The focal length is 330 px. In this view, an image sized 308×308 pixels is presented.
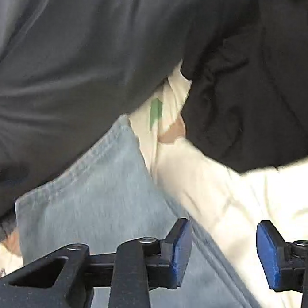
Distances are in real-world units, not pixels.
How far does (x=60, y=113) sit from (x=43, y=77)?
0.199 ft

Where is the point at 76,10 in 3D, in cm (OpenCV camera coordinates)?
(-11.7, -19.7, 42.7)

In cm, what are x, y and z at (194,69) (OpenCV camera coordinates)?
(4.9, -10.8, 41.3)

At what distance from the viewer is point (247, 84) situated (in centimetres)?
35.8

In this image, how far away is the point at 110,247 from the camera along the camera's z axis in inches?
13.43

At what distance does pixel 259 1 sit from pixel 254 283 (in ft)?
1.06

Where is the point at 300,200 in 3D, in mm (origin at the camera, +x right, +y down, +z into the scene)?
(138, 45, 291)

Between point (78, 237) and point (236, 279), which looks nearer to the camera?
point (236, 279)

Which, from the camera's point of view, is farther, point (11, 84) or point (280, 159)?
point (11, 84)

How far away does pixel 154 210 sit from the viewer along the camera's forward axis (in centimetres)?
33.1

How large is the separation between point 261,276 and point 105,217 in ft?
0.58

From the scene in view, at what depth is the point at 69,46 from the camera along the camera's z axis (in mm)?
449

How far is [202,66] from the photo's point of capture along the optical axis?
41.1 centimetres

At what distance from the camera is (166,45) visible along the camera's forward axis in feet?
1.48

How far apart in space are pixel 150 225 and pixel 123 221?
35 mm

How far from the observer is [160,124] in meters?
0.47

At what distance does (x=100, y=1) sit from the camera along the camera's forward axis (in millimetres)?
424

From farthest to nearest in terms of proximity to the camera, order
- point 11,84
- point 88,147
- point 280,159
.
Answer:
point 88,147 → point 11,84 → point 280,159

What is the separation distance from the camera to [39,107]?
48.1 centimetres

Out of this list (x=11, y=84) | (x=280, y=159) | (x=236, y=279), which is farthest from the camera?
(x=11, y=84)

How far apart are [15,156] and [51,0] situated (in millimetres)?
245

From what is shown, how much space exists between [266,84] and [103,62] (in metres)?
0.24
